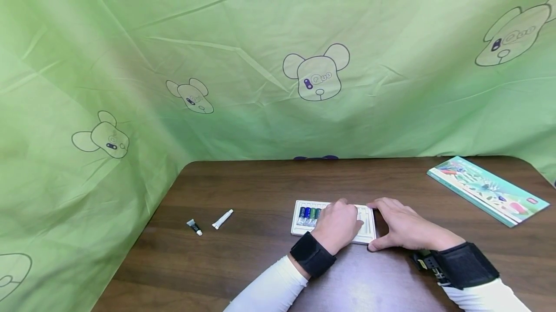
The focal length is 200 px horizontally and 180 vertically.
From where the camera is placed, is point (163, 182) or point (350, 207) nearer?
point (350, 207)

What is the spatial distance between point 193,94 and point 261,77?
20.0 centimetres

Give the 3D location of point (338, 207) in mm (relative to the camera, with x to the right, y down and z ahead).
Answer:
(128, 119, 404)

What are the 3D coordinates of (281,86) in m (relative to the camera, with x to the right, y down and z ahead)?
(0.016, -0.161, 0.422)

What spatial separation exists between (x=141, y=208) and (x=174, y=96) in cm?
34.9

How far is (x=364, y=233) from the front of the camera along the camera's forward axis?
0.444m

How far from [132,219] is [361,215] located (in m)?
0.563

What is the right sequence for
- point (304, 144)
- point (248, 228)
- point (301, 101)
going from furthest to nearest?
point (304, 144), point (248, 228), point (301, 101)

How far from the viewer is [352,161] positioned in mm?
618

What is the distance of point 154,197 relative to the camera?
23.64 inches

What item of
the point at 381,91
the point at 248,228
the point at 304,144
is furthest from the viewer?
the point at 304,144

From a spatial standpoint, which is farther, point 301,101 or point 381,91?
point 301,101

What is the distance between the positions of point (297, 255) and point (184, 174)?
0.528 metres

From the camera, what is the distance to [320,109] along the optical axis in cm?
45.5

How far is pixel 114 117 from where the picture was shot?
1.618 feet

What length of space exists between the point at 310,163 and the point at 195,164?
425 mm

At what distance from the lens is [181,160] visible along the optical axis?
2.342 feet

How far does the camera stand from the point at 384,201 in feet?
1.447

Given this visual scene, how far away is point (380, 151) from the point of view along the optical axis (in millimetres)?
566

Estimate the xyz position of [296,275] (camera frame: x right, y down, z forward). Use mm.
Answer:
(38, 229, 342)

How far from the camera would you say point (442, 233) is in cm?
32.9

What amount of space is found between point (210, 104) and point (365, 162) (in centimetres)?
47.5

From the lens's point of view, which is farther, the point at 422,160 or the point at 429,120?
the point at 422,160
